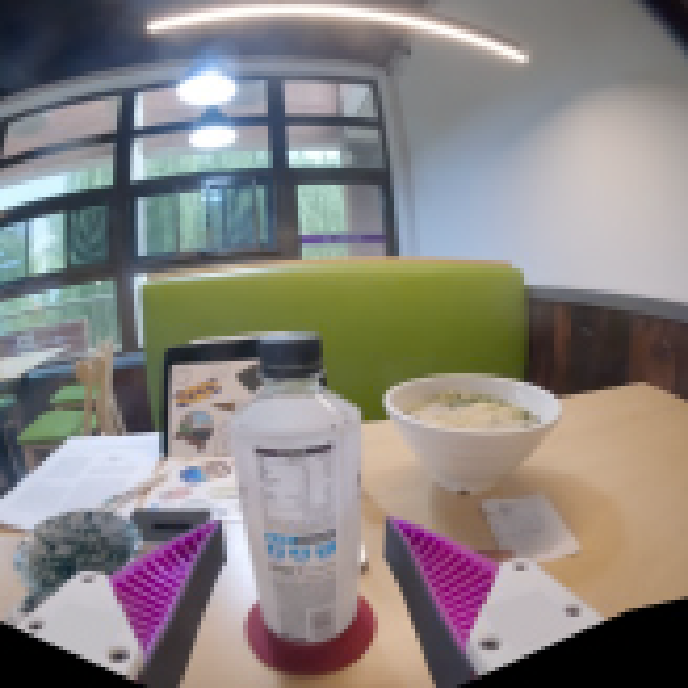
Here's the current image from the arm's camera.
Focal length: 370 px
Q: What's the camera's distance to the point at pixel (203,392) in centimetres? Leave out the unit.
A: 50.7
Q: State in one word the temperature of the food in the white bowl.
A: Unknown
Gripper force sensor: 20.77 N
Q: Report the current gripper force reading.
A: 20.77 N
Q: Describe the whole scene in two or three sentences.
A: A wooden table in what looks like a casual eatery holds a bottle on a round red mat, a white bowl of food, some papers and a dark-framed item covered in stickers. Behind it are a green padded seat back, a white wall and large dark-framed windows. Pendant lamps and a curved strip light glow overhead, and more chairs with green seats stand to the left.
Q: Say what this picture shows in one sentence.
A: A gripper with purple-ribbed fingers is positioned around a bottle with a black cap on a wooden table, with a white bowl of food nearby.
Q: Between the spot at (245,652) and the spot at (555,249), what's closest to the camera?
A: spot at (245,652)
